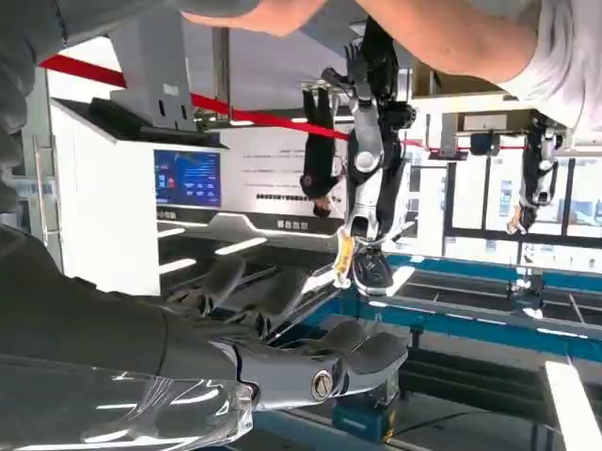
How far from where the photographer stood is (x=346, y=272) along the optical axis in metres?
2.01

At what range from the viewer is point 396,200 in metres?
1.79

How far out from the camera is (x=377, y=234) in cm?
176.9

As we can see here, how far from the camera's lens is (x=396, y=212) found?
1.81 m

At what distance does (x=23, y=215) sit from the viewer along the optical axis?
10.273ft

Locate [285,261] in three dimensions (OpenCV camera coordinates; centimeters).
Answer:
(-29.5, 68.2, 766.6)

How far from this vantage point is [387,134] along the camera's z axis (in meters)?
1.76

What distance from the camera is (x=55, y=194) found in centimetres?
288.4

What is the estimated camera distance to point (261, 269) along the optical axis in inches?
294.39

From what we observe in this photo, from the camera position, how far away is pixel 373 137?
5.389 feet
